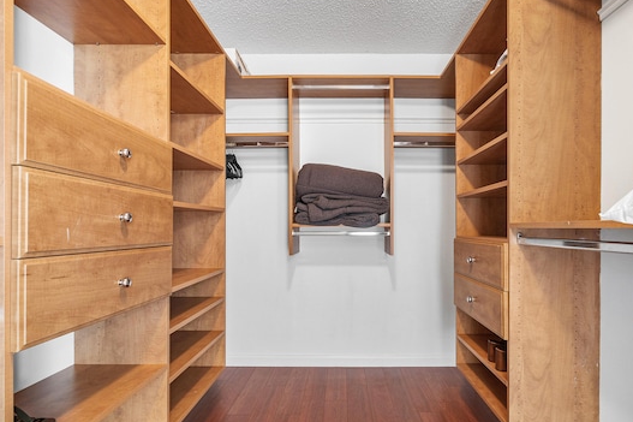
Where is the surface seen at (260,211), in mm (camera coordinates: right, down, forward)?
(-377, 2, 2699)

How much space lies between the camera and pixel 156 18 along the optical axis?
4.97ft

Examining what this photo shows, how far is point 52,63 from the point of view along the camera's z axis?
1.48 m

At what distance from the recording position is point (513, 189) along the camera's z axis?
1472 mm

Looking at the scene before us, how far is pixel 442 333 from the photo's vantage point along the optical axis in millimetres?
2619

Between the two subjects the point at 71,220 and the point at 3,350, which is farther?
the point at 71,220

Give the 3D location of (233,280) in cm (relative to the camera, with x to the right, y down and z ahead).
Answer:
(-56, 47, 270)

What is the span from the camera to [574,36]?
1.48 m

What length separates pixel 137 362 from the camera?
1453 millimetres

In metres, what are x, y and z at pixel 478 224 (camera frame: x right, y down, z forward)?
(0.92, 0.08, 2.25)

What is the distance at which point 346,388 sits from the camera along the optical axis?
226 centimetres

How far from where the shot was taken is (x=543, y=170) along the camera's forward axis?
1.46 meters

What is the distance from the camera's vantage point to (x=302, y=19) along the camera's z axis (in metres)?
2.30

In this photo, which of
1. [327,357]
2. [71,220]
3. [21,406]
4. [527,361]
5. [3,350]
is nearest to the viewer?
[3,350]

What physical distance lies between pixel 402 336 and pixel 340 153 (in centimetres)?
128

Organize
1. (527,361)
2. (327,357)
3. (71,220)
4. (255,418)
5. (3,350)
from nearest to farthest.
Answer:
(3,350) → (71,220) → (527,361) → (255,418) → (327,357)

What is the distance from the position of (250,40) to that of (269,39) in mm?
125

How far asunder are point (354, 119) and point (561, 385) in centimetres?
187

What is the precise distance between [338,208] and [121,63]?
4.20 feet

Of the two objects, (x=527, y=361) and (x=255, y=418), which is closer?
(x=527, y=361)

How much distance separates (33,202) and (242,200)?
1878 mm

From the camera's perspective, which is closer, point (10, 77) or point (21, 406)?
point (10, 77)

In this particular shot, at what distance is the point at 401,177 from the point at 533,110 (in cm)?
123
